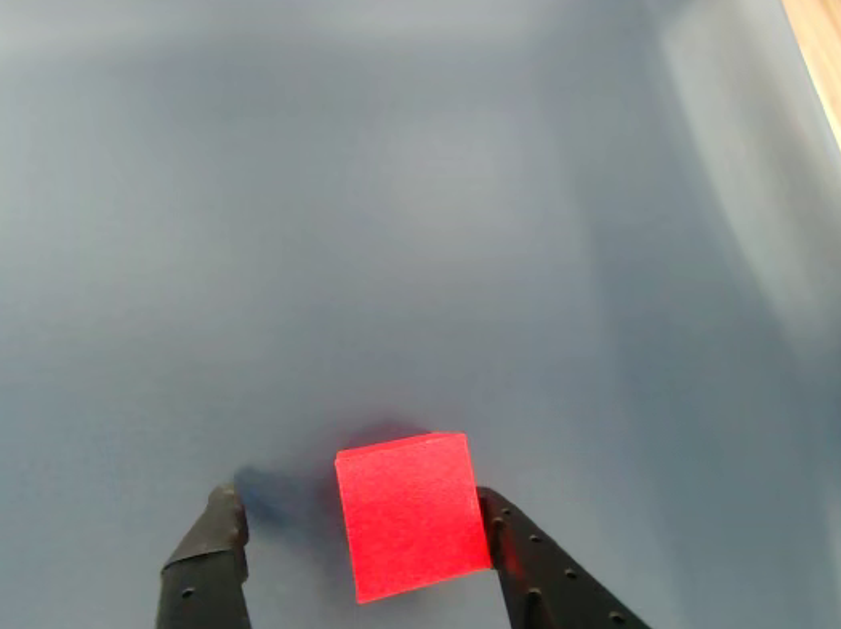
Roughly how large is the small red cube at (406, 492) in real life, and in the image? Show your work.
Actual size ≈ 3.4 cm
Endpoints: (397, 440), (424, 584)
Apparent size = sqrt((424 - 397)^2 + (584 - 440)^2) = 147 px
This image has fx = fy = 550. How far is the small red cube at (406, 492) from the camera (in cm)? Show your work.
Distance = focal length * actual size / apparent size = 550 * 3.4 / 147 = 12.7 cm
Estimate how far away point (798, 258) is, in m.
0.215
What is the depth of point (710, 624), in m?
0.186
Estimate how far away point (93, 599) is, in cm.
14.7
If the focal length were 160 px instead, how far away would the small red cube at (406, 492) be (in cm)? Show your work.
Distance = focal length * actual size / apparent size = 160 * 3.4 / 147 = 3.7 cm
